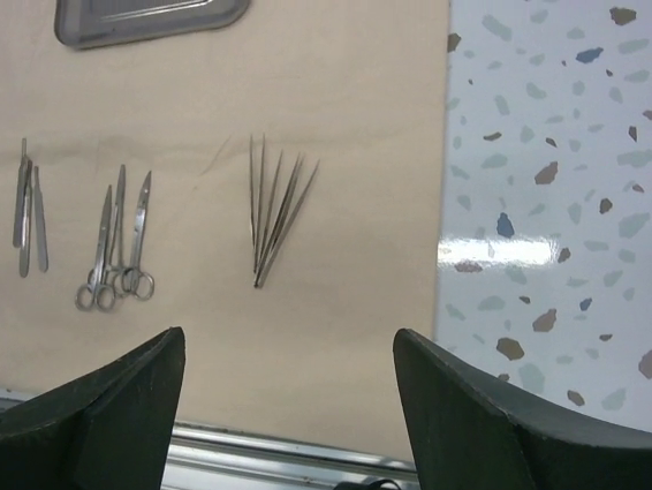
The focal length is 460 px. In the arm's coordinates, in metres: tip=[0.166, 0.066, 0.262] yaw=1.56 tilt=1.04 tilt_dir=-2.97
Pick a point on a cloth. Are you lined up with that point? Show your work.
Cloth: pixel (338, 80)
Spot straight below the gripper: (380, 343)
Offset right in the picture ≈ -0.032 m
Offset up in the picture ≈ 0.245 m
Picture right, in the arm's axes = (cos(yaw), sin(yaw)) = (cos(1.56), sin(1.56)) = (0.011, 1.000)
Picture up, in the arm's axes = (-sin(yaw), cos(yaw)) = (-1.000, 0.011)
Move = offset right × picture right + offset up × picture up = -0.032 × (0.011, 1.000) + 0.245 × (-1.000, 0.011) = (-0.245, -0.029) m
Target = tip + move = (0.166, 0.066) + (-0.245, -0.029) = (-0.079, 0.037) m
Length of the move = √((-0.245)² + (-0.029)²) = 0.247 m
Lined up (within 0.02 m)? 0.247 ≥ 0.02, so no
